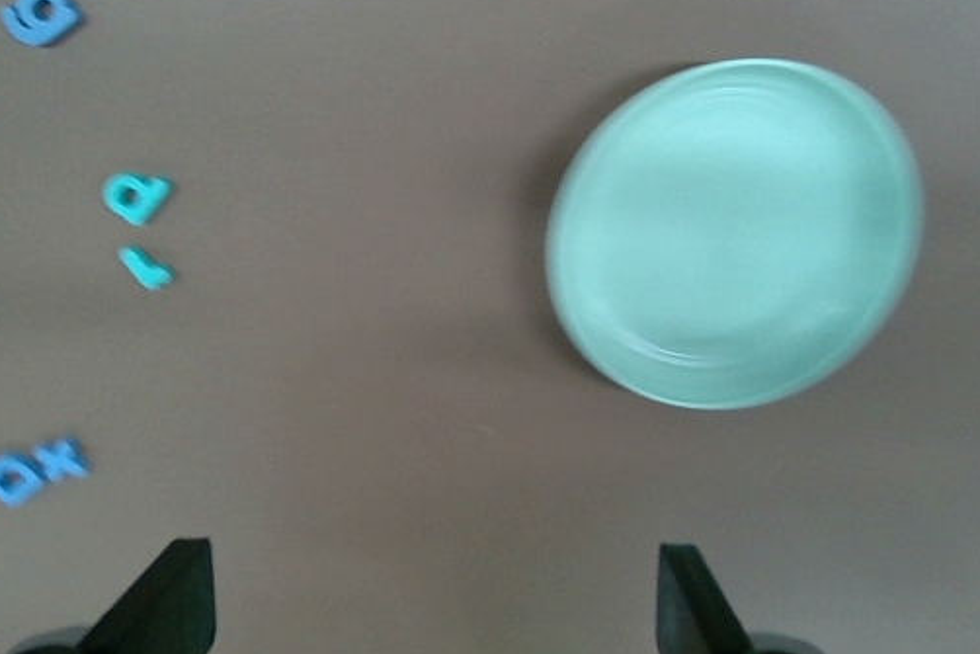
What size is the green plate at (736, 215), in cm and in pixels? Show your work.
Physical size ≈ 20.1 cm
Edges: (549, 233), (918, 233)
Size in pixels = 918 − 549 = 369 px
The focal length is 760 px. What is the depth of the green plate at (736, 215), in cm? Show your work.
Depth = focal length × physical size / size in pixels = 760 × 20.1 / 369 = 41.4 cm
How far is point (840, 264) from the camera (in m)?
0.432
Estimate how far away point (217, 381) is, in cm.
45.8
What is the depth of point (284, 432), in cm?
47.1
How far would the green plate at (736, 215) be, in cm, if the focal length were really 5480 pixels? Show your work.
Depth = focal length × physical size / size in pixels = 5480 × 20.1 / 369 = 298.5 cm
